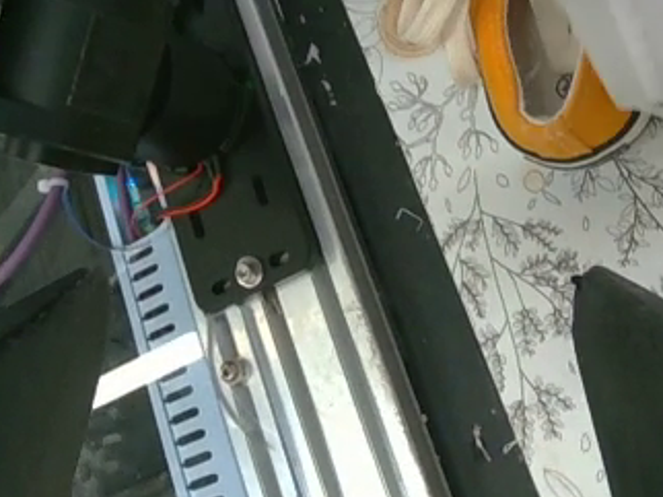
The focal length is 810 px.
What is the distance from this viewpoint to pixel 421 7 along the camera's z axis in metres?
0.29

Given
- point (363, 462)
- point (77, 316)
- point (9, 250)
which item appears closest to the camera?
point (77, 316)

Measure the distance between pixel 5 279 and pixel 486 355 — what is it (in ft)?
0.93

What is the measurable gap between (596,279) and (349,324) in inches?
9.56

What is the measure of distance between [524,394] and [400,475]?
2.62 inches

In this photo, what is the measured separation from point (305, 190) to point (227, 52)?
0.276 feet

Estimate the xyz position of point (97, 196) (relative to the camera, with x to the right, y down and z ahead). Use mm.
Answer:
(-131, -29, 452)

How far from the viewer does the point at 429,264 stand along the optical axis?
0.37 meters

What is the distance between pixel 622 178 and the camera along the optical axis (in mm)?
321

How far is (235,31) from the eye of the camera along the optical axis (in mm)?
405

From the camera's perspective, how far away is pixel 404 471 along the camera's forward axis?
0.36 m

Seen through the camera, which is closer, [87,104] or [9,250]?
[87,104]

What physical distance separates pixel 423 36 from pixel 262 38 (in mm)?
133

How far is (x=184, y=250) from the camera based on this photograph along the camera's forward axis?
0.41m

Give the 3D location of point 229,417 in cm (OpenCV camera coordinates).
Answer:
(-4.9, 8.1, 40.0)

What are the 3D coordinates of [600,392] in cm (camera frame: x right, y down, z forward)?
(4.4, 2.4, 13.4)

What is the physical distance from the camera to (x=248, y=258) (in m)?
0.39

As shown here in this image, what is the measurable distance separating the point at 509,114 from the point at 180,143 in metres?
0.16

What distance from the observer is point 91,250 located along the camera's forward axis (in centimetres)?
45.5

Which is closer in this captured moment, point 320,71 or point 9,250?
point 320,71

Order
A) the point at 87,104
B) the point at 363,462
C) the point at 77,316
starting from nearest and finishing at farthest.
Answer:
the point at 77,316 < the point at 87,104 < the point at 363,462

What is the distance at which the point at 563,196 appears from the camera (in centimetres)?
33.2

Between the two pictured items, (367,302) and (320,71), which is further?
(320,71)
